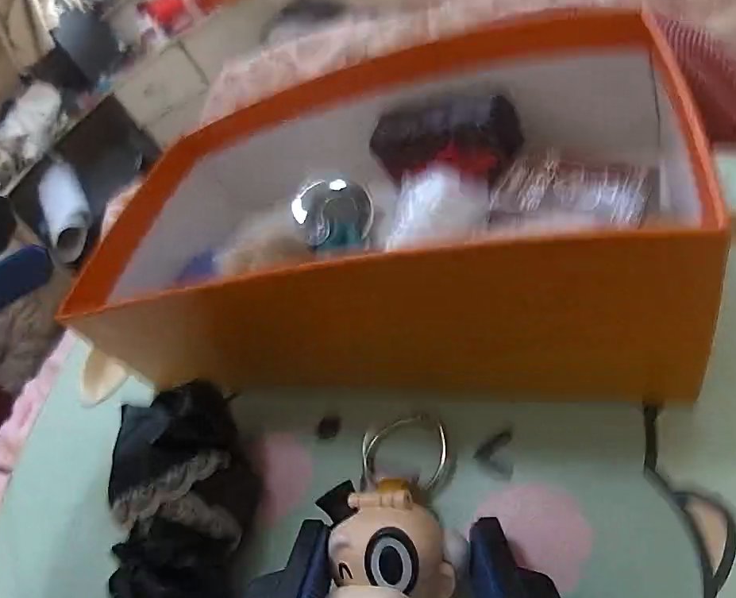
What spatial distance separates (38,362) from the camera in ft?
5.266

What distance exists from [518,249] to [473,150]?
11.5cm

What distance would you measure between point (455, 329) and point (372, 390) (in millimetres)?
53

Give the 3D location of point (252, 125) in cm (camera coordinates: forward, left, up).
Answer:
(25.5, 6.4, 9.8)

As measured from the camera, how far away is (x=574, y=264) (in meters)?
0.087

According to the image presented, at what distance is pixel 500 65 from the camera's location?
181 mm

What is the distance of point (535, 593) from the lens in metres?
0.073

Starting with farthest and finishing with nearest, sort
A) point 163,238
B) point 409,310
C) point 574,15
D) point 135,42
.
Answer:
point 135,42 > point 163,238 > point 574,15 > point 409,310

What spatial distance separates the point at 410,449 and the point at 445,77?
15.4 cm

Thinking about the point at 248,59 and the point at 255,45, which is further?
the point at 255,45

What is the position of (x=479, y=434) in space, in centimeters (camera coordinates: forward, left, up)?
(13.6, -3.3, -3.9)

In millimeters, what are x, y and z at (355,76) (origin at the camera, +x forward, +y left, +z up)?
(213, 7, 105)

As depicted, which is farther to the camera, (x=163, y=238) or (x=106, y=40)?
(x=106, y=40)

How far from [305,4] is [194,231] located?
1304 millimetres

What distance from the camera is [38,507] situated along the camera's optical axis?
8.90 inches

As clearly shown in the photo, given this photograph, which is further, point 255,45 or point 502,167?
point 255,45

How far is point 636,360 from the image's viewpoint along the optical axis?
0.342 feet

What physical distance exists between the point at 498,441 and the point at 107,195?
69.97 inches

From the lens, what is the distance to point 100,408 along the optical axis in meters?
0.255

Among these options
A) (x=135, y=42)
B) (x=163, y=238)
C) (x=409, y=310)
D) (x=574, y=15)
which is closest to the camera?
(x=409, y=310)

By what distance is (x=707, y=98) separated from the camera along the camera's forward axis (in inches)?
7.07

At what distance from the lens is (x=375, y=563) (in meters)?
0.090

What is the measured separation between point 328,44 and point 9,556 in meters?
0.871
